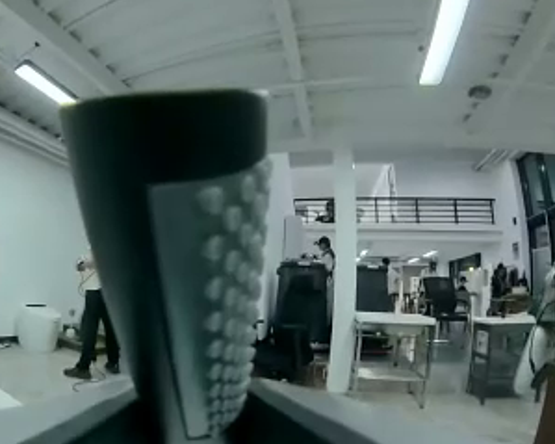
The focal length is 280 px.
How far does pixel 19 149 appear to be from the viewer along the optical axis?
2.56 metres

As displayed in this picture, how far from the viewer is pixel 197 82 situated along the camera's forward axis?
258.2 cm

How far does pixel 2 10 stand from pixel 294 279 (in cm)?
335.5

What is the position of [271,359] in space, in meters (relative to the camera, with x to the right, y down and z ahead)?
(-0.009, 1.148, 2.224)

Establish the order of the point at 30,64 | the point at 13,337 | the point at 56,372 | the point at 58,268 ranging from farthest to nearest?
1. the point at 58,268
2. the point at 13,337
3. the point at 56,372
4. the point at 30,64

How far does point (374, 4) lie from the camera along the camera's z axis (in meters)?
1.81

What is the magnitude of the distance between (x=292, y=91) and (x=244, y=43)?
30.69 inches

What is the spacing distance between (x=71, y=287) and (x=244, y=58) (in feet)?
12.45

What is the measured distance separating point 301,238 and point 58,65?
433.9cm

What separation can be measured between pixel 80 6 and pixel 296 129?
2549 mm

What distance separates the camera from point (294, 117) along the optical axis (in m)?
3.27

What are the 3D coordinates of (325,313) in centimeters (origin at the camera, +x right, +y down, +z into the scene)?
(51.0, 91.0, 282.2)

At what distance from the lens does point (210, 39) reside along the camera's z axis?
6.838 feet

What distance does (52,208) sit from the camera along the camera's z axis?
308.6cm

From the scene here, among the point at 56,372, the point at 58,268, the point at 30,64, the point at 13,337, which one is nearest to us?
the point at 30,64

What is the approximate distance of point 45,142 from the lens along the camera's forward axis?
264.8 cm

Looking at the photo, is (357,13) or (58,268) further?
(58,268)

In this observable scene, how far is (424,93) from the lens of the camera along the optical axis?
2.76 metres

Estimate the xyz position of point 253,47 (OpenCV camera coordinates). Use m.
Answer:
(-0.142, -1.484, 2.211)

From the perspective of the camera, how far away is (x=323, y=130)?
131.03 inches

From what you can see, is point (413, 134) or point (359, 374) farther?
point (413, 134)

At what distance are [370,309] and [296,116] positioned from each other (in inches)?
92.38

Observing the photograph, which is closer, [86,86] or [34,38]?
[34,38]
